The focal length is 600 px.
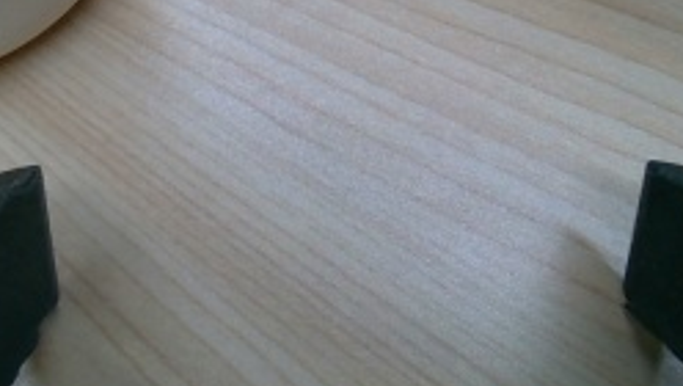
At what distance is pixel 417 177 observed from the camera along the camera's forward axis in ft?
0.364

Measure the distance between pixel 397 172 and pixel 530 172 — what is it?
0.024 metres

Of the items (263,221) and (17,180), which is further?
(263,221)

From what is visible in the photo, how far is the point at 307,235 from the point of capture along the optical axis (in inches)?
4.14

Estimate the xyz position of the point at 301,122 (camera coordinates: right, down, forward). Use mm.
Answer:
(-8, -13, 113)

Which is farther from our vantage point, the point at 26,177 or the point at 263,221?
the point at 263,221

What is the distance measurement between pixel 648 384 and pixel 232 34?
0.096m

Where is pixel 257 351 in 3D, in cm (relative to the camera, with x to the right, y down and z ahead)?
(-1.4, 2.5, 9.7)

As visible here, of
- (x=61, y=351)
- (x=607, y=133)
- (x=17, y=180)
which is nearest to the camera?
(x=17, y=180)

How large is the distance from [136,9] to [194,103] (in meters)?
0.027

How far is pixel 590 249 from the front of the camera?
0.109 meters

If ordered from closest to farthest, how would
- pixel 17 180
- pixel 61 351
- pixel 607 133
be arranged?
pixel 17 180
pixel 61 351
pixel 607 133

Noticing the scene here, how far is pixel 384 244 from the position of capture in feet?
0.347

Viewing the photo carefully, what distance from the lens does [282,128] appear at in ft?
0.369

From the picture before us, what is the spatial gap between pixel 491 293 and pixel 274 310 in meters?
0.036

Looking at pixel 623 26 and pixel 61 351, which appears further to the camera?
pixel 623 26

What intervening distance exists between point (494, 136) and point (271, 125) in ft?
0.139

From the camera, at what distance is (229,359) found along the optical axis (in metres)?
0.096

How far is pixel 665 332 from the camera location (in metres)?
0.084

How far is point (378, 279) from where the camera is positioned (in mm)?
103

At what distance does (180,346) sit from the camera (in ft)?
0.316

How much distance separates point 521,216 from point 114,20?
89mm

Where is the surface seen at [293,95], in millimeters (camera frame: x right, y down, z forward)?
(-10, -19, 115)
